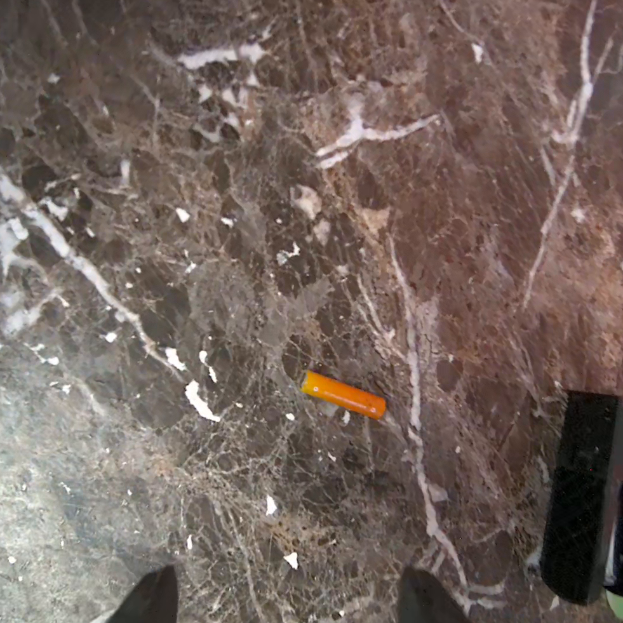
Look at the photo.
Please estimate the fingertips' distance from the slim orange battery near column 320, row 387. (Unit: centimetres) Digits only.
11
